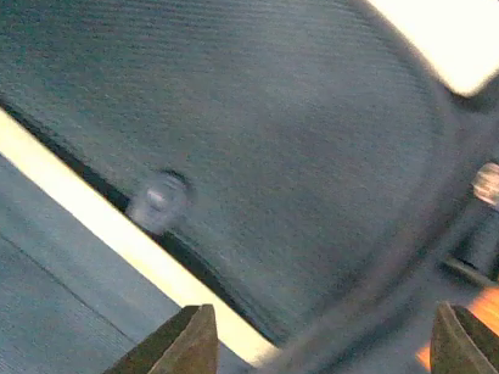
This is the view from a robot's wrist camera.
Work out how the tool tip must move in its own frame to touch the bag at (310, 149).
Answer:
Left by 0.005 m, then up by 0.008 m, then forward by 0.069 m
